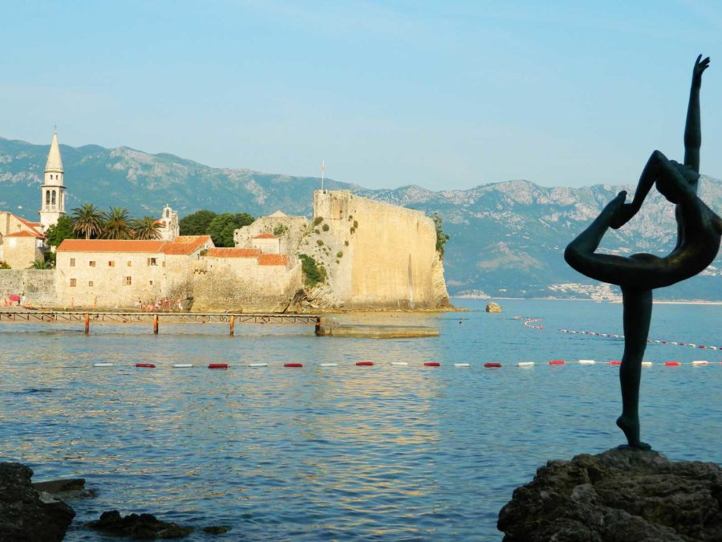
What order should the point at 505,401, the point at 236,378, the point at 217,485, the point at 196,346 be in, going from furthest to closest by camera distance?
the point at 196,346 > the point at 236,378 > the point at 505,401 > the point at 217,485

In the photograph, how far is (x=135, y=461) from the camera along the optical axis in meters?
13.6

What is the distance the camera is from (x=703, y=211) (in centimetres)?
844

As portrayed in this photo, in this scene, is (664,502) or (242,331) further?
(242,331)

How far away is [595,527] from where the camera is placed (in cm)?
702

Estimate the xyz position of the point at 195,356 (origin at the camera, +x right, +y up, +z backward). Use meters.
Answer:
(-6.75, -3.46, -36.11)

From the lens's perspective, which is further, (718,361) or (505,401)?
(718,361)

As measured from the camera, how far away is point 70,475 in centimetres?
1251

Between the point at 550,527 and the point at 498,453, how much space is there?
7.53m

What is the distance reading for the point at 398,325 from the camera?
64302 mm

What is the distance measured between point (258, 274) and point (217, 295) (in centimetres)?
380

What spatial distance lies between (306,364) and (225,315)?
26.0 meters

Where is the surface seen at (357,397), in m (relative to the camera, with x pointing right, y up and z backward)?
(-0.09, -3.24, -22.77)

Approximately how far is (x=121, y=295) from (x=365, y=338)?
28.2 m

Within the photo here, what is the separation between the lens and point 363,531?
32.8ft

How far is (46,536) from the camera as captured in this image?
9019 millimetres

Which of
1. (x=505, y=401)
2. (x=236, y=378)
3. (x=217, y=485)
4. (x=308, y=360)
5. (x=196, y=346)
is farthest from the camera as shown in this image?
(x=196, y=346)

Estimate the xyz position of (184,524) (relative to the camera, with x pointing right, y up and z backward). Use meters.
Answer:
(-2.02, -2.90, -10.13)

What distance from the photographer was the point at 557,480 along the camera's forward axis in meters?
8.30

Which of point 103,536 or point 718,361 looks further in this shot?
point 718,361

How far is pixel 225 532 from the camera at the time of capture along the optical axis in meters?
9.86

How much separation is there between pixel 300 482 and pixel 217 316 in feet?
189

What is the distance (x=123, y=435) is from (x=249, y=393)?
724cm
